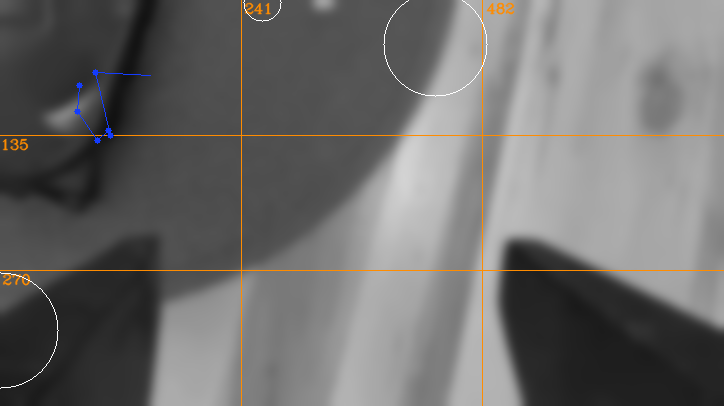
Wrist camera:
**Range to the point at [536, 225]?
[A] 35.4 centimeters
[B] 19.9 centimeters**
[A] 35.4 centimeters

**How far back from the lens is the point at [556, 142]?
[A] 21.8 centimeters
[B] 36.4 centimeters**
[B] 36.4 centimeters

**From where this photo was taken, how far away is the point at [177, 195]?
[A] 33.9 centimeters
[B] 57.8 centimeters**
[A] 33.9 centimeters

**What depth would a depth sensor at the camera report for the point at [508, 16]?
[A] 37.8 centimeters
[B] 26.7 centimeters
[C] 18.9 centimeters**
[A] 37.8 centimeters

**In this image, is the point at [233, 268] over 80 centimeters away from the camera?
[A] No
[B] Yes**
[A] No

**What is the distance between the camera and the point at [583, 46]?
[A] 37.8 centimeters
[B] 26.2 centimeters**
[A] 37.8 centimeters

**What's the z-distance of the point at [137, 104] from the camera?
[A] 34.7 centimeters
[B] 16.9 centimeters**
[A] 34.7 centimeters

